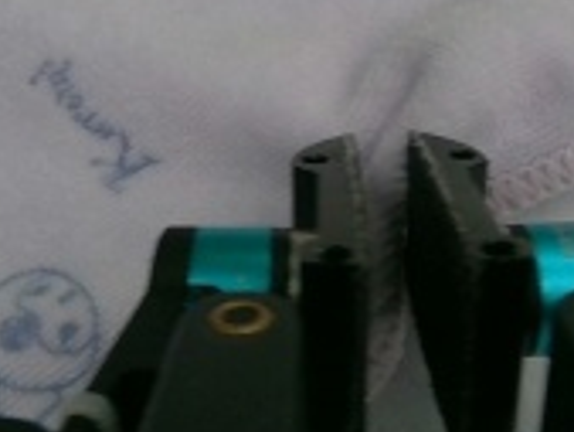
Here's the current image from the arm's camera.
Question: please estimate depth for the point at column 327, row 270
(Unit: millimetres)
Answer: Roughly 75 millimetres.

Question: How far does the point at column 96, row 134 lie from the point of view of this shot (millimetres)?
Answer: The camera is 112 millimetres from the point at column 96, row 134.

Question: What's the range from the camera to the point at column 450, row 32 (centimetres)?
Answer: Close to 11 centimetres.

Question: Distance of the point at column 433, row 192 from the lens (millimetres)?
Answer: The camera is 86 millimetres from the point at column 433, row 192.

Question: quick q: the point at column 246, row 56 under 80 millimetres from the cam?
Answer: no

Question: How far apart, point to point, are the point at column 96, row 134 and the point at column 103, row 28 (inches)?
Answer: approx 1 inch

